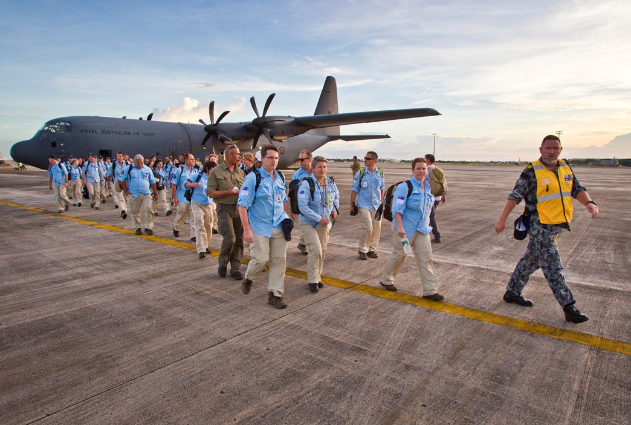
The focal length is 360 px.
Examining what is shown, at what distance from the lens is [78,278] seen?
5.38 m

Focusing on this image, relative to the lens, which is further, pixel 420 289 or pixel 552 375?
pixel 420 289

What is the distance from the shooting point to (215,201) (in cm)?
574

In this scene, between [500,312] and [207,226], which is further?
[207,226]

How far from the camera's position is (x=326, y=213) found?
5152 mm

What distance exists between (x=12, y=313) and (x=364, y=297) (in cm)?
409

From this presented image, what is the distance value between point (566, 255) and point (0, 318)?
8.34m

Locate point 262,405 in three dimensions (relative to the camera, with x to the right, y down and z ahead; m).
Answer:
(-0.37, 1.36, 2.55)

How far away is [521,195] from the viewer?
13.3ft

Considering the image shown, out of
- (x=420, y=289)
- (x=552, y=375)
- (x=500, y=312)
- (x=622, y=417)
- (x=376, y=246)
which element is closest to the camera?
(x=622, y=417)

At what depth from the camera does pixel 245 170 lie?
23.9ft

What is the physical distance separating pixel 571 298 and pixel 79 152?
18.9 m

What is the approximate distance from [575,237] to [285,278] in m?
6.64

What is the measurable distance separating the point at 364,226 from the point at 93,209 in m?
11.1

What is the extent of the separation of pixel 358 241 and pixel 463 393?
5136 mm

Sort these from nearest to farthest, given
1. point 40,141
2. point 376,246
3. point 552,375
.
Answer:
point 552,375 → point 376,246 → point 40,141

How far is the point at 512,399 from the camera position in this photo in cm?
261

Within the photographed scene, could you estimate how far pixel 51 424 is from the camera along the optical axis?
2371mm

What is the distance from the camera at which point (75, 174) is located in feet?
43.4

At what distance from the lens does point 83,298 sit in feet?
15.0

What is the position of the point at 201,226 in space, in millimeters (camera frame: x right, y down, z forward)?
(-2075, 259, 6598)

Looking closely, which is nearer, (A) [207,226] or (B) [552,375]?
(B) [552,375]

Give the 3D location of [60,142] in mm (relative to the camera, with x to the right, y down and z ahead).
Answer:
(-11522, -3150, 16344)
